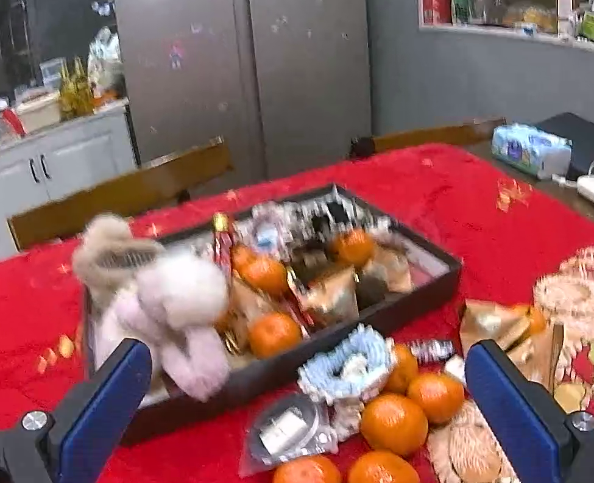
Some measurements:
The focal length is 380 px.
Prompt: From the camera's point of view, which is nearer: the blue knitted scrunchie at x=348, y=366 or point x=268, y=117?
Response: Closer: the blue knitted scrunchie at x=348, y=366

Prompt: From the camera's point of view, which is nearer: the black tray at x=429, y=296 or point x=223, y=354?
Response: Closer: point x=223, y=354

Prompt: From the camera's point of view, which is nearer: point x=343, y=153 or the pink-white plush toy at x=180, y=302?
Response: Closer: the pink-white plush toy at x=180, y=302

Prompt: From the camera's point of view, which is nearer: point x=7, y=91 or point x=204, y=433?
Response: Closer: point x=204, y=433

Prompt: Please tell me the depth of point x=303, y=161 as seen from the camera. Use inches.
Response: Roughly 54.5 inches from the viewpoint.

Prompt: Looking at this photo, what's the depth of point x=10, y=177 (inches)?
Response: Its depth is about 49.8 inches.

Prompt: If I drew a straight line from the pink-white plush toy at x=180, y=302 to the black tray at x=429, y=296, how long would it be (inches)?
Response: roughly 7.7 inches

